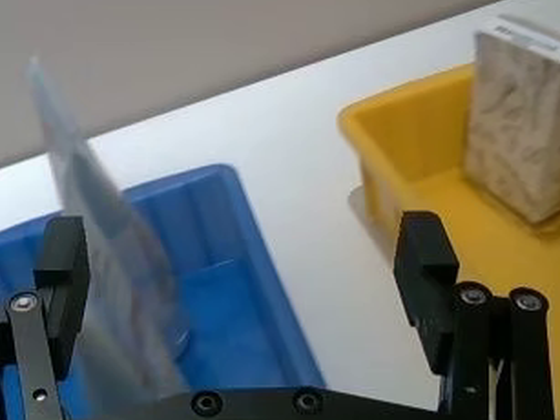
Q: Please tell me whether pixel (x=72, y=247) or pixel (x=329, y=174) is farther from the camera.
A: Pixel (x=329, y=174)
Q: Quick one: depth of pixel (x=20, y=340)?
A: 14.7 cm
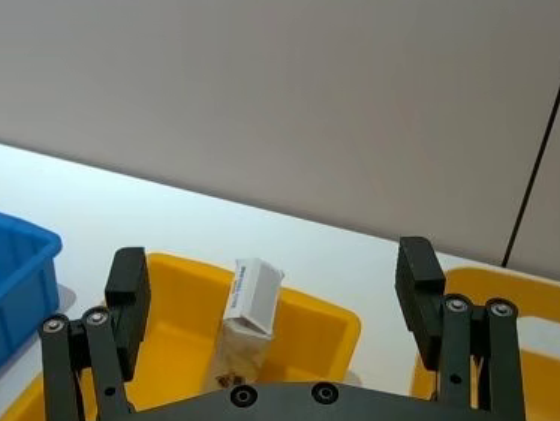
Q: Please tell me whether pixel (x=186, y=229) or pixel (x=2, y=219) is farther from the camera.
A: Pixel (x=186, y=229)
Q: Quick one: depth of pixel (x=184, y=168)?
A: 65.9 cm
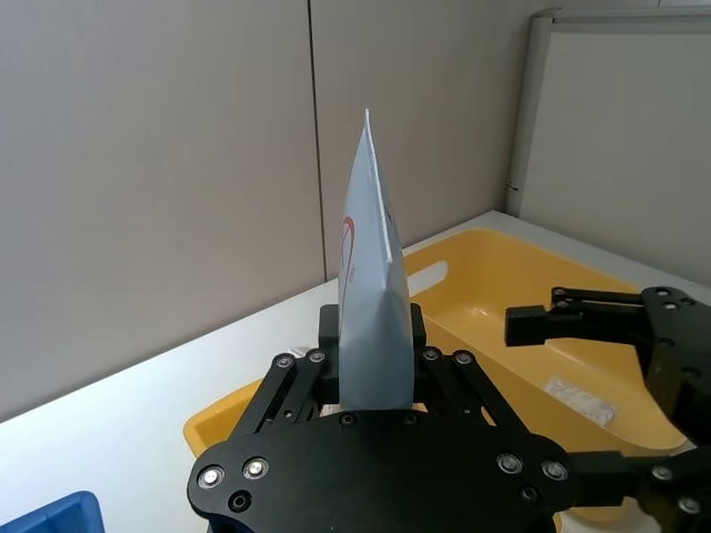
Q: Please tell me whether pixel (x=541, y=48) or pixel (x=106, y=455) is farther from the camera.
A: Pixel (x=541, y=48)
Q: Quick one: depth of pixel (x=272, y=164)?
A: 55.1 cm
